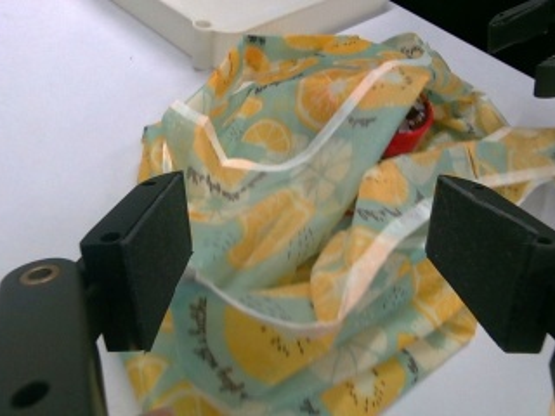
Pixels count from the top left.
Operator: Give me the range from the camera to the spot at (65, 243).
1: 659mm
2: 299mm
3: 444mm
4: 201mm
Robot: 4
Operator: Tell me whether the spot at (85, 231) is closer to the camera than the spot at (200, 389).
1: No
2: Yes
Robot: 1
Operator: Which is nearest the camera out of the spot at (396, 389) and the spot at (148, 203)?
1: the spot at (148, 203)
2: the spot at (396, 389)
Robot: 1
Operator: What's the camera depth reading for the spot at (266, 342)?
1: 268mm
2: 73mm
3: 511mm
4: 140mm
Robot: 4
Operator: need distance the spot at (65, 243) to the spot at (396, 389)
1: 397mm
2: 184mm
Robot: 2
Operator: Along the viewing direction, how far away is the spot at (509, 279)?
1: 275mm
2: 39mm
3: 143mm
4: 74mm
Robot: 4
